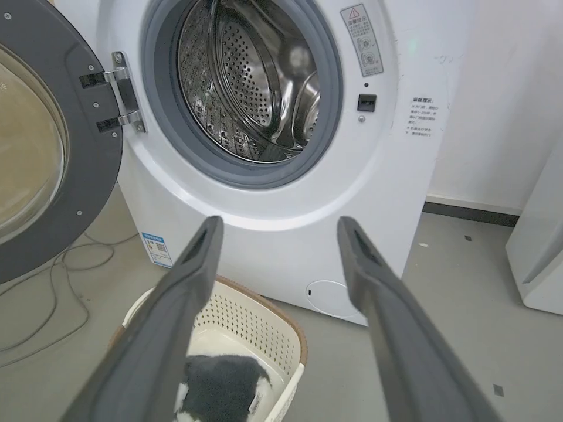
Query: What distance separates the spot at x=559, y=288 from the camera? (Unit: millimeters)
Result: 590 millimeters.
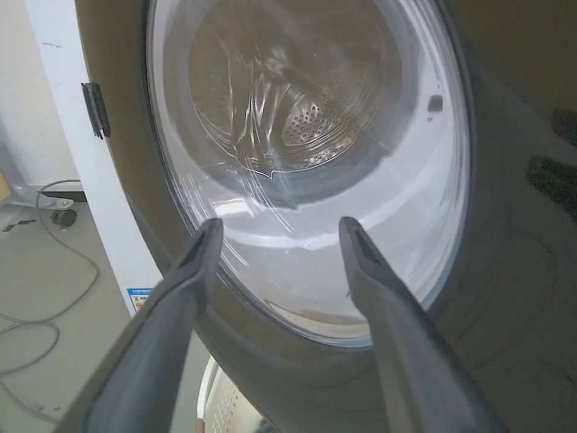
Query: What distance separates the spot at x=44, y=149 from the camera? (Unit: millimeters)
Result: 882 millimeters.
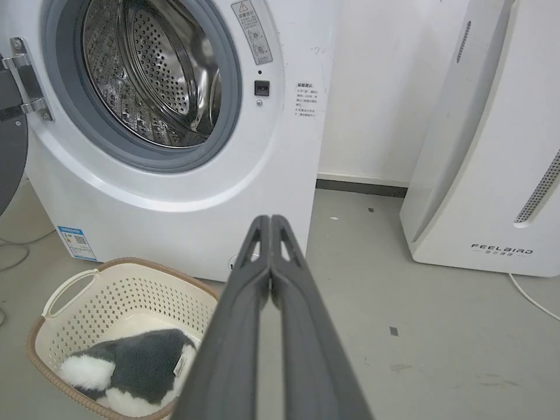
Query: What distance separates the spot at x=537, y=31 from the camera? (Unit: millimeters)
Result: 439 millimeters.
